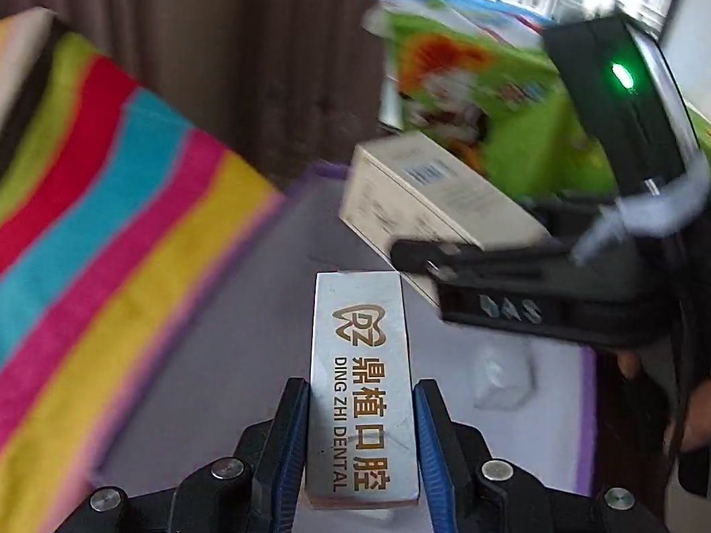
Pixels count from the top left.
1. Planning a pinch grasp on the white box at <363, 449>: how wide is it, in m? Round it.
Approx. 0.03 m.
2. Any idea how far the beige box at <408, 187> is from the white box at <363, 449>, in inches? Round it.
Approx. 4 in.
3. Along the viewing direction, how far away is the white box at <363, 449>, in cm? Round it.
Approx. 10 cm.
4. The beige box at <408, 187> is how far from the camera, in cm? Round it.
Approx. 18 cm.
